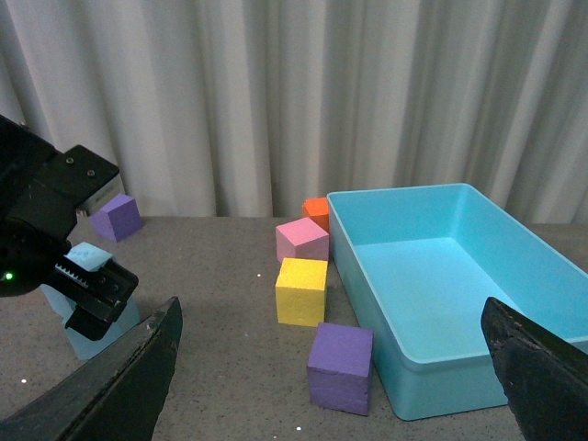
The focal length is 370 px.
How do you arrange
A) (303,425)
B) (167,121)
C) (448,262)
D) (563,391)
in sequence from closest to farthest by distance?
(563,391), (303,425), (448,262), (167,121)

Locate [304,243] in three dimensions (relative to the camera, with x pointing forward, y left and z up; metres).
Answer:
(0.520, -0.014, -0.027)

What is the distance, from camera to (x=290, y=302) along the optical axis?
17.64 inches

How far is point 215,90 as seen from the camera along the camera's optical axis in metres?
0.62

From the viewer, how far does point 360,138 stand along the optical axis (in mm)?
687

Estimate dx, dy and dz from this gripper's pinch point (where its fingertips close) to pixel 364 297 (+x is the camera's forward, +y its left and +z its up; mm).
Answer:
(315, -71, -59)

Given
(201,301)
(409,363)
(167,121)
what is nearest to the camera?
(409,363)

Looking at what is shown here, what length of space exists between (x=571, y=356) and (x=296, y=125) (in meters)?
0.62

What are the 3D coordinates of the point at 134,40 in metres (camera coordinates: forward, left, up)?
(0.557, 0.246, 0.283)

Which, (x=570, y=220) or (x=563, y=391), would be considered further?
(x=570, y=220)

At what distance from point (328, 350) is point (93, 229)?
526mm

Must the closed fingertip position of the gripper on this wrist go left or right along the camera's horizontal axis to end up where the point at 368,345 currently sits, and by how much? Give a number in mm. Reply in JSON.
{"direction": "right", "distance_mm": 65}

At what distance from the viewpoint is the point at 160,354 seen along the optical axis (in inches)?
3.34

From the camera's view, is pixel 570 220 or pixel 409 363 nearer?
pixel 409 363

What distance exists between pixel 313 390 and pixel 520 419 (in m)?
0.30

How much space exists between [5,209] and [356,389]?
0.31 metres

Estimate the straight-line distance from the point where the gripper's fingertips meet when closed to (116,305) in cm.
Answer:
23.5

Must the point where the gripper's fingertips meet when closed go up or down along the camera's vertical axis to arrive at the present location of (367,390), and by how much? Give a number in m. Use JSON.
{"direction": "down", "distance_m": 0.133}

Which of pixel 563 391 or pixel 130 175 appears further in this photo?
pixel 130 175

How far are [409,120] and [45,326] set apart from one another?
0.63 metres

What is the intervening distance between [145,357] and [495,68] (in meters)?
0.70

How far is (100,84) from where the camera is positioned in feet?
2.00

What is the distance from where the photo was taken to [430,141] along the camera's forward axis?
680 mm

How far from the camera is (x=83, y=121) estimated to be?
61.2cm

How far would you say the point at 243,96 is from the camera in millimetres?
598

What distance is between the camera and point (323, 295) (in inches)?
17.07

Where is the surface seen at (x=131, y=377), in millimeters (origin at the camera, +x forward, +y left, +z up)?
(74, 33, -31)
